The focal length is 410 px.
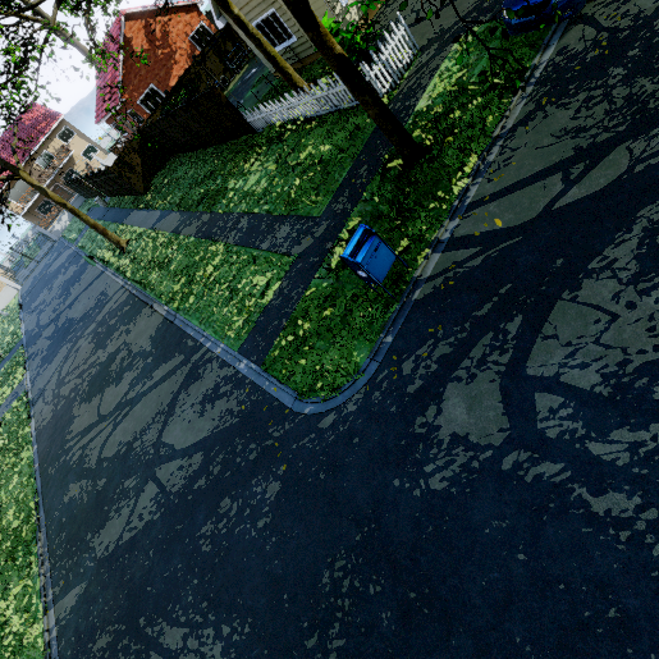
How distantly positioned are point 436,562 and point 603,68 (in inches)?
328

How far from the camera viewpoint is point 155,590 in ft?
26.2

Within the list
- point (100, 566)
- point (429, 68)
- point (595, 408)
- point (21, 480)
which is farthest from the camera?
point (21, 480)

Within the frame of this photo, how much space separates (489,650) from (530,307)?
13.0ft

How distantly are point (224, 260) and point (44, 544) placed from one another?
9.20 metres

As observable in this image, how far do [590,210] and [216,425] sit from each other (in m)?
8.12

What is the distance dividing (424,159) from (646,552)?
759cm

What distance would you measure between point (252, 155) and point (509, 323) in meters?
13.6

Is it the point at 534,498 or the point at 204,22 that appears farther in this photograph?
the point at 204,22

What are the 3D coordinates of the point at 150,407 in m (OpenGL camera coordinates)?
(-4.88, -2.10, -11.76)

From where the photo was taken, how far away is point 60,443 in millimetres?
14887

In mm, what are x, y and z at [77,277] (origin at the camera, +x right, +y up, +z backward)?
(-16681, 3600, -28300)

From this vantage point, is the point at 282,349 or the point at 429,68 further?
the point at 429,68

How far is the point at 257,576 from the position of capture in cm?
656

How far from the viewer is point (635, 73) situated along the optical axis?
20.2 feet

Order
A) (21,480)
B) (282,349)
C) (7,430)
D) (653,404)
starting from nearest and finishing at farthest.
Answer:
(653,404), (282,349), (21,480), (7,430)

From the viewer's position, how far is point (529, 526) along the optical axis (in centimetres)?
441

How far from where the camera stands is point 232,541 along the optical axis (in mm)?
7262

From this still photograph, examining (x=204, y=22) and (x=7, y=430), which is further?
(x=204, y=22)

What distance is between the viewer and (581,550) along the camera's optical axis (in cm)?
402

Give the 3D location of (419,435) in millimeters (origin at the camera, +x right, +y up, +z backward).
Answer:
(1281, -1482, -5799)

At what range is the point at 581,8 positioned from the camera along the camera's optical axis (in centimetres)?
752

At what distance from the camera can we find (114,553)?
9454 mm
